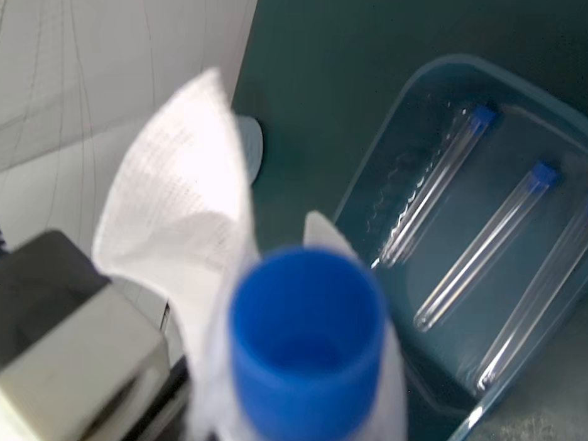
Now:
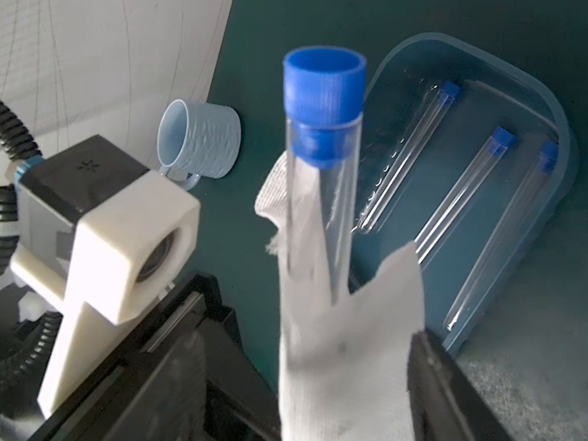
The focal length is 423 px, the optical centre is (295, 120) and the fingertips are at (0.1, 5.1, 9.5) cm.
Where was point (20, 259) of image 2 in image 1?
out of view
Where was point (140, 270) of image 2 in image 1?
[81, 433]
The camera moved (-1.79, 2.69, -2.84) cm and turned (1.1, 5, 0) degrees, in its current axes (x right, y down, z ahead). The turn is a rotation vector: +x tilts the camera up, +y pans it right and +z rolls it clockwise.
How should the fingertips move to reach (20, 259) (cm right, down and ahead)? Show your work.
Match in image 1: out of view, so can't triangulate
Estimated depth ≈ 13.5 cm
Right of the camera ≈ -8.8 cm
Down from the camera ≈ 4.1 cm
From the fingertips = (right, down, depth) − fingertips = (-8.8, 4.1, 13.5) − (0.1, 5.1, 9.5) = (-8.9, -1.0, 4.0) cm
If I closed now, would that point be between the fingertips? no
